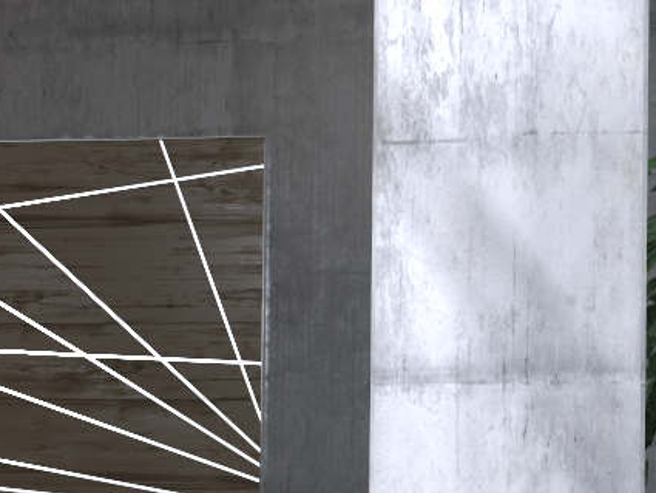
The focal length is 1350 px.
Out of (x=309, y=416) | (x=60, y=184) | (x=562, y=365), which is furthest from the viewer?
(x=60, y=184)

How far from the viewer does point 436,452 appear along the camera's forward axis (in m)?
1.98

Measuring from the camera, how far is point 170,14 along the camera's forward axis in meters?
5.90

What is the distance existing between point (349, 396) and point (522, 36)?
3.55 metres

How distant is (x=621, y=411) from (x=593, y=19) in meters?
0.58

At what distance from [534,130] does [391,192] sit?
23 cm

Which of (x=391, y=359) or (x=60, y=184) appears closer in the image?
(x=391, y=359)

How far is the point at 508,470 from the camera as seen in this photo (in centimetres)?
195

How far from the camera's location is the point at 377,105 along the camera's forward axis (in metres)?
2.09

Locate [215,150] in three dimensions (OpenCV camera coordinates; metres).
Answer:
(-0.46, -0.38, 5.74)

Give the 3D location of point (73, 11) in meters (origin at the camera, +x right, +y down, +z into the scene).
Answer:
(-1.05, -0.96, 5.99)

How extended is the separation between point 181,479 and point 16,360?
0.86 m

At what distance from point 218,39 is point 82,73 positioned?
1.95 feet

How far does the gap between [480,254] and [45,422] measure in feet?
13.0

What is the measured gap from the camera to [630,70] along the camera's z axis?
201 centimetres

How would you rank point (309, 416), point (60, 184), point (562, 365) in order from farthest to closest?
point (60, 184), point (309, 416), point (562, 365)

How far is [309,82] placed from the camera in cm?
572

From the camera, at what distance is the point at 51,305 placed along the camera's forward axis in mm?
5773

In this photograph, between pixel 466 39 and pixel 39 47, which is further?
pixel 39 47

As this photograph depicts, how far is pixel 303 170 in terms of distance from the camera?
18.6 ft

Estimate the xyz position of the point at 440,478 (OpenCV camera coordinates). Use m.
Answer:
(0.17, 0.34, 1.97)

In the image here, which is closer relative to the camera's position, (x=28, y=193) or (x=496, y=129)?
(x=496, y=129)

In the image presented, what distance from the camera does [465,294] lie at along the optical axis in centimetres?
201
